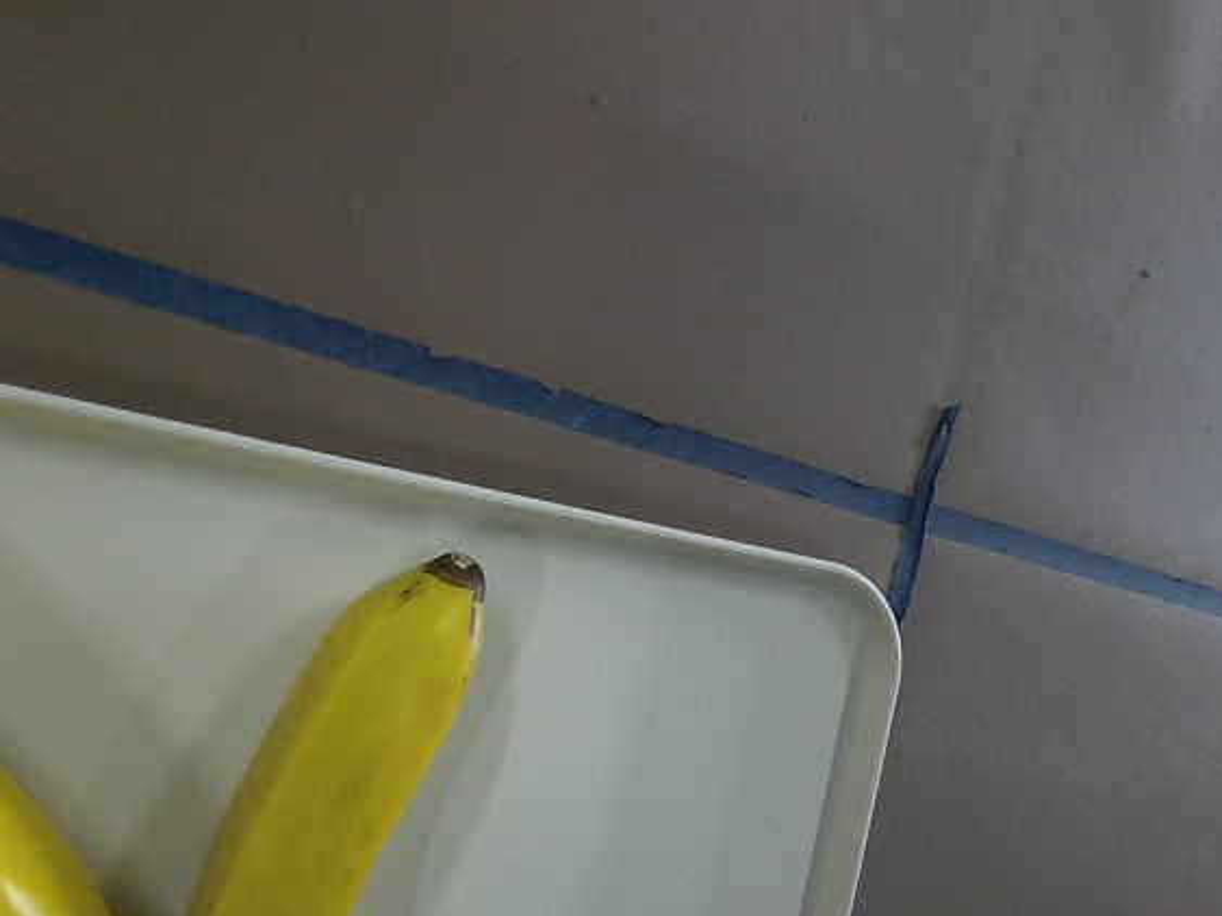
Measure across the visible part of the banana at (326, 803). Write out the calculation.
Physical size ≈ 3.5 cm
Edge pixels: (248, 768), (391, 832)
Size in pixels = sqrt((391 - 248)^2 + (832 - 768)^2) = 157 px
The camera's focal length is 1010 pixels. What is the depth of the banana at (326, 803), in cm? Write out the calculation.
Distance = focal length * physical size / size in pixels = 1010 * 3.5 / 157 = 22.5 cm
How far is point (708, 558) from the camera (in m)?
0.297
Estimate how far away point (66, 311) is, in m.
0.220
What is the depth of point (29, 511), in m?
0.219
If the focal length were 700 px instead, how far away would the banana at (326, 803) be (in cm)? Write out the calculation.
Distance = focal length * physical size / size in pixels = 700 * 3.5 / 157 = 15.6 cm
